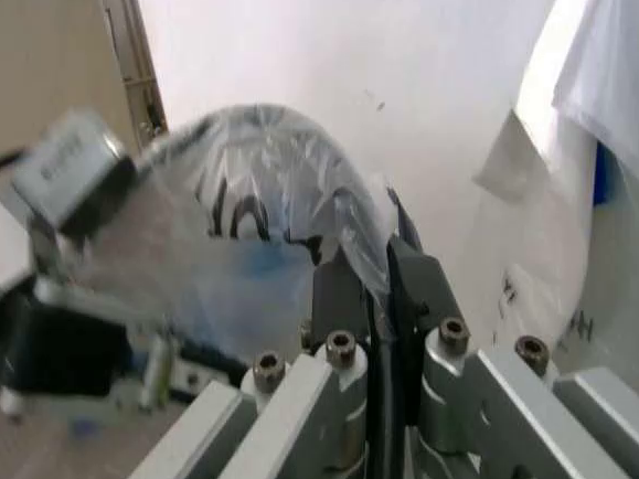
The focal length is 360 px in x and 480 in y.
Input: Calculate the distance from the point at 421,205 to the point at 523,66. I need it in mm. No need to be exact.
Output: 161
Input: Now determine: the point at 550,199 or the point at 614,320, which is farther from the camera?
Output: point at 550,199
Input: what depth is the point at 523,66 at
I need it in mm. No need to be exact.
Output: 342
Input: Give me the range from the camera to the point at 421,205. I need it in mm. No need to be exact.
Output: 453
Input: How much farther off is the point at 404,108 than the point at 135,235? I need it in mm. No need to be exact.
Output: 273
